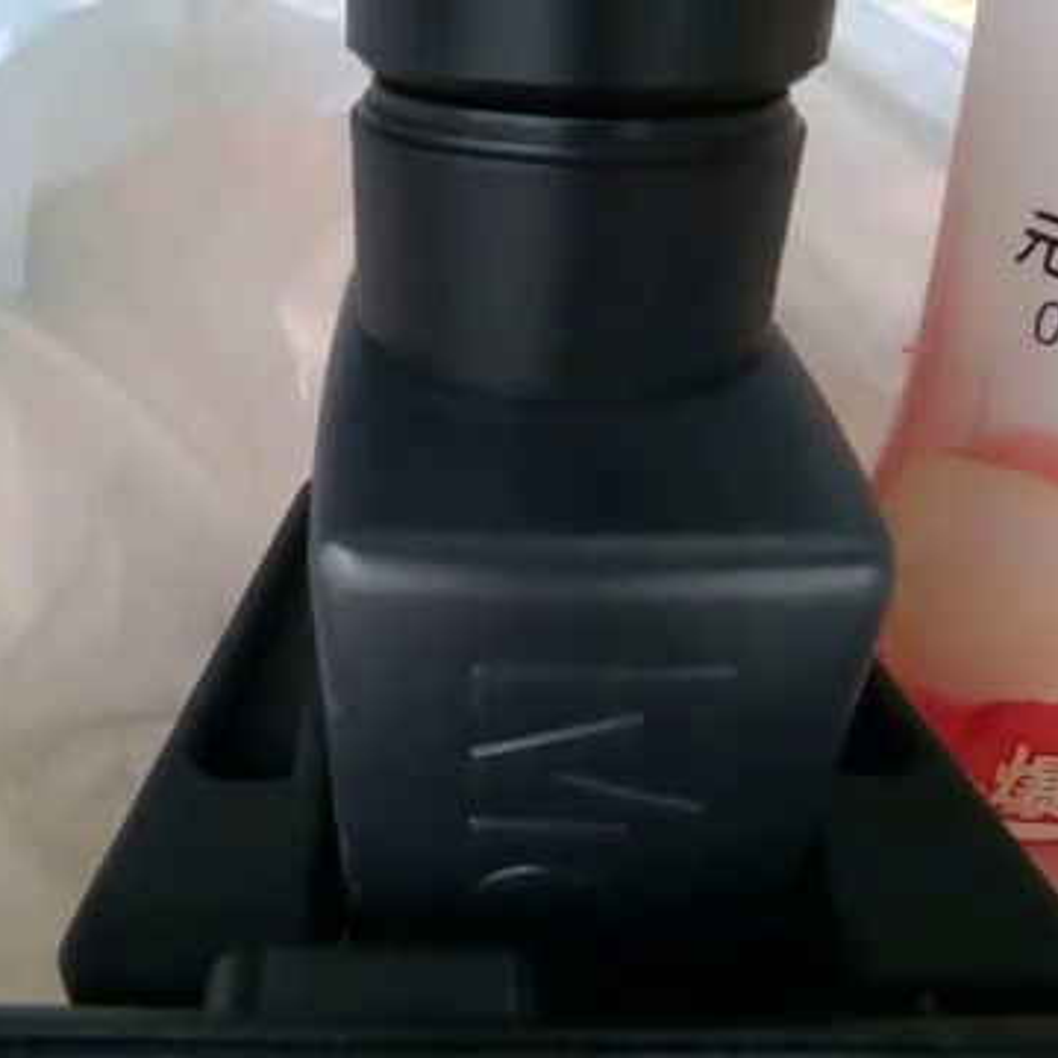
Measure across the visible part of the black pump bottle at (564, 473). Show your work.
Physical size ≈ 3.5 cm
Opposite edges: (318, 473), (856, 473)
Apparent size = 856 - 318 = 538 px
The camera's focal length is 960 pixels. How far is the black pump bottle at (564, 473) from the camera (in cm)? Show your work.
Distance = focal length × physical size / apparent size = 960 × 3.5 / 538 = 6.2 cm
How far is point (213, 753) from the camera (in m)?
0.082
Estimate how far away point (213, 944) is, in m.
0.066
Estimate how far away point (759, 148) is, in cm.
6.1
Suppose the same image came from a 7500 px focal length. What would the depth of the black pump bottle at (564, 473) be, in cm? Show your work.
Distance = focal length × physical size / apparent size = 7500 × 3.5 / 538 = 48.8 cm
